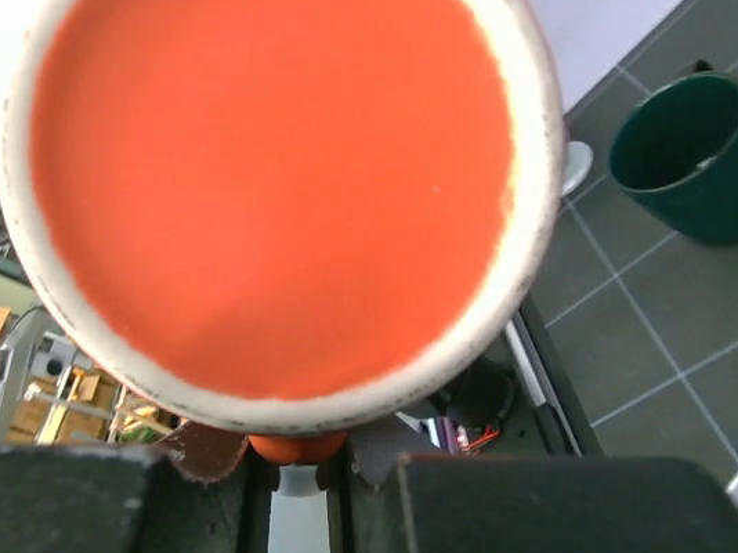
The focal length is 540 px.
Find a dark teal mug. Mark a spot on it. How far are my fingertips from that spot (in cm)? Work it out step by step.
Where the fingertips would meet: at (300, 360), depth: about 14.9 cm
Dark teal mug: at (682, 150), depth: about 39.3 cm
Forward = object depth - fingertip depth = 39.3 - 14.9 = 24.4 cm
Right of the fingertips: about 27.6 cm
Down from the fingertips: about -12.5 cm
Straight-line distance = sqrt(forward^2 + right^2 + down^2) = sqrt(24.4^2 + 27.6^2 + (-12.5)^2) = 38.9 cm
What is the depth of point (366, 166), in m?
0.07
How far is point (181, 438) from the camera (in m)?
0.09
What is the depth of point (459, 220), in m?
0.07
